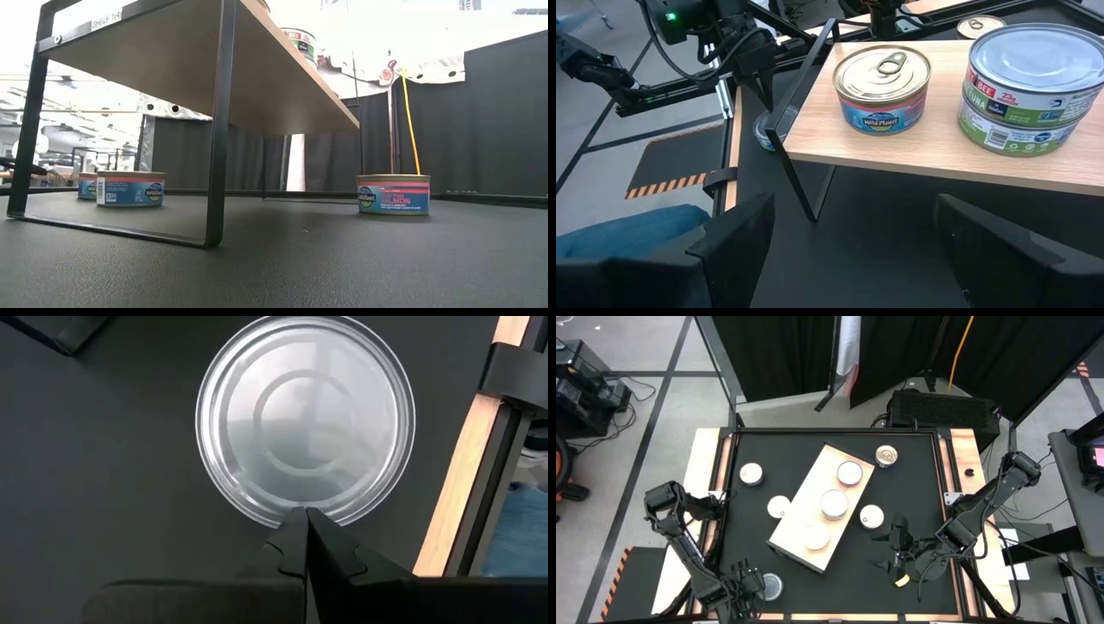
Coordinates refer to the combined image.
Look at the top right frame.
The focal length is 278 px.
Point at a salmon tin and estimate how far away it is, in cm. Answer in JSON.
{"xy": [886, 90], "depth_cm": 23.0}
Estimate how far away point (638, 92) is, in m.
0.623
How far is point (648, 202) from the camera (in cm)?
161.1
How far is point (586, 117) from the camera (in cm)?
242.9
